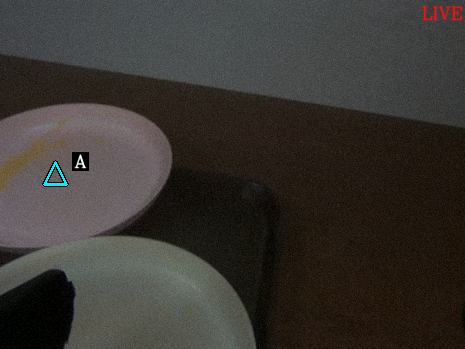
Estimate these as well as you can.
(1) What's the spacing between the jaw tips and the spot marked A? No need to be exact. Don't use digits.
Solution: Thirty-four centimetres
